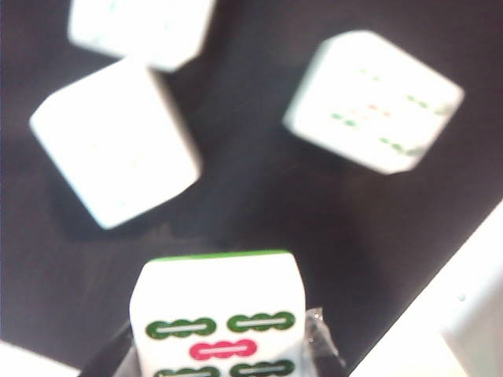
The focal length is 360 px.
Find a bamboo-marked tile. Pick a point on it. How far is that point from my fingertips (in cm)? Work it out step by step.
Where the fingertips would meet: at (223, 332), depth ~ 9.5 cm
Bamboo-marked tile: at (218, 322), depth ~ 9.4 cm
Ahead = object depth - fingertip depth = 9.4 - 9.5 = -0.1 cm
Right of the fingertips ~ -0.1 cm
Down from the fingertips ~ -0.3 cm
Straight-line distance = sqrt(ahead**2 + right**2 + down**2) = sqrt((-0.1)**2 + (-0.1)**2 + (-0.3)**2) = 0.3 cm
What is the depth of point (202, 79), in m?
0.14
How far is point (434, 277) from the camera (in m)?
0.19
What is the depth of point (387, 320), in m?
0.19
